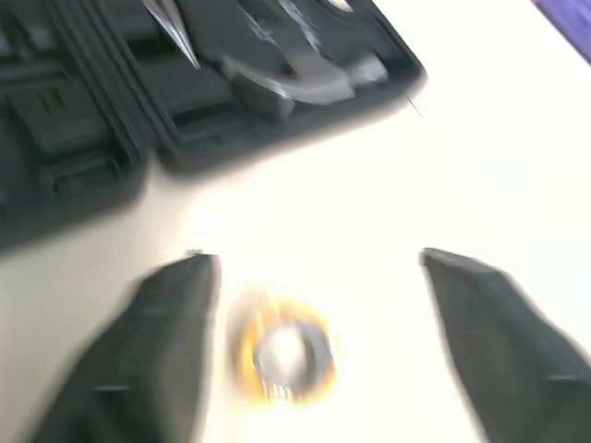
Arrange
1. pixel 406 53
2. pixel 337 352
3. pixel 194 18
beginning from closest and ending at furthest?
pixel 337 352, pixel 194 18, pixel 406 53

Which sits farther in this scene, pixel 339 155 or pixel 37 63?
pixel 339 155

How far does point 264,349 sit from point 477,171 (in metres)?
0.20

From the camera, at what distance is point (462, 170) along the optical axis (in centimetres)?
25.2

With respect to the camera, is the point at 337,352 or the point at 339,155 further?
the point at 339,155

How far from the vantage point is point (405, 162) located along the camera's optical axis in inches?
9.39

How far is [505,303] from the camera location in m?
0.07

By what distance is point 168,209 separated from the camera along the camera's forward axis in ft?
0.58

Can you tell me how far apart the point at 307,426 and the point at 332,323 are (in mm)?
46

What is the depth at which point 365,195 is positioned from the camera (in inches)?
8.55

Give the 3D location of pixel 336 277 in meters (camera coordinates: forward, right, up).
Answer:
(0.188, 0.021, -0.028)

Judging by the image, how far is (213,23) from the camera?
0.21 m

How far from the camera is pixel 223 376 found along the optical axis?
152mm

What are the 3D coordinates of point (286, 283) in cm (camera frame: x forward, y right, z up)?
(17.8, -0.5, -2.9)

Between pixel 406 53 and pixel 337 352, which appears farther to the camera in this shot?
pixel 406 53

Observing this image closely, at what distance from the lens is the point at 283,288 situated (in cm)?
17.7

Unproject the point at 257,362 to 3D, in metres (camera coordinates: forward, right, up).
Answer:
(0.148, -0.016, -0.057)

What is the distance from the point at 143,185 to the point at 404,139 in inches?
6.81

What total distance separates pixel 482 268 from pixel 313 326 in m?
0.10

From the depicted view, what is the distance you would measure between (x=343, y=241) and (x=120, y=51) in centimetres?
15.0

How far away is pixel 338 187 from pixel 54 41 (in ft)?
0.54

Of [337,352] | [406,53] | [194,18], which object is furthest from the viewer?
[406,53]

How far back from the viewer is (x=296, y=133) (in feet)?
0.66
